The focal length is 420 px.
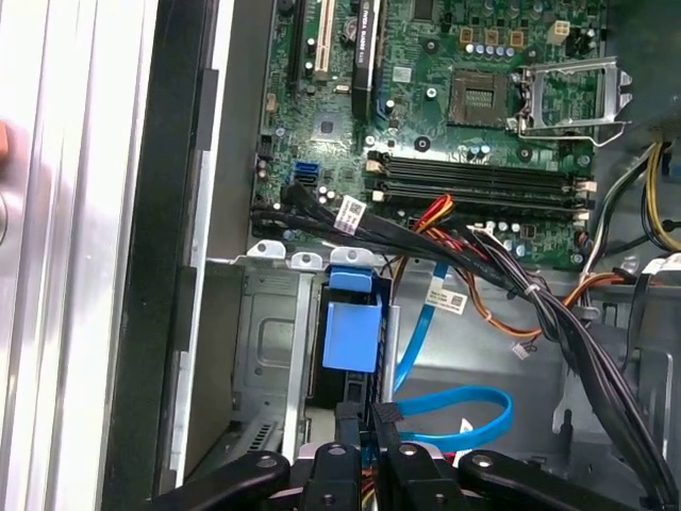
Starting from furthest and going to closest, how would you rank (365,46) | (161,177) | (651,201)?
(651,201)
(365,46)
(161,177)

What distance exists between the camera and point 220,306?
264 millimetres

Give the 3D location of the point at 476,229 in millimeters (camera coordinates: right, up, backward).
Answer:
(92, 20, -282)

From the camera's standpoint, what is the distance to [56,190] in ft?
1.104

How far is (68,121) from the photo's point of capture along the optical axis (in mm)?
337

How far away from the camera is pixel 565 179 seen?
298 mm

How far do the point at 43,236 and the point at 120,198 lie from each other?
0.231ft

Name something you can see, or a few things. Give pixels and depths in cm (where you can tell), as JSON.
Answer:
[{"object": "flat blue cable", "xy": [492, 396]}, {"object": "disk", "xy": [350, 335], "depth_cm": 16.7}]

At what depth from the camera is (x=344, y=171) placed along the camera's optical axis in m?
0.310

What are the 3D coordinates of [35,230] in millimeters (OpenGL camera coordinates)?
(-243, 24, -336)

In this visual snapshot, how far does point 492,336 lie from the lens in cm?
31.9

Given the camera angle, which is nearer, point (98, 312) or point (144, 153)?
point (144, 153)

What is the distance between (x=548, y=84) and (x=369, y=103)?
144mm

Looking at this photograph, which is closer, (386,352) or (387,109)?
(386,352)

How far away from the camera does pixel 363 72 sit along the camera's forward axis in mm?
244

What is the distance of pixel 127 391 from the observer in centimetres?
15.2

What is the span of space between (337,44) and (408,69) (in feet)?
0.182

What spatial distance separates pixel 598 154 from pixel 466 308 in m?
0.152
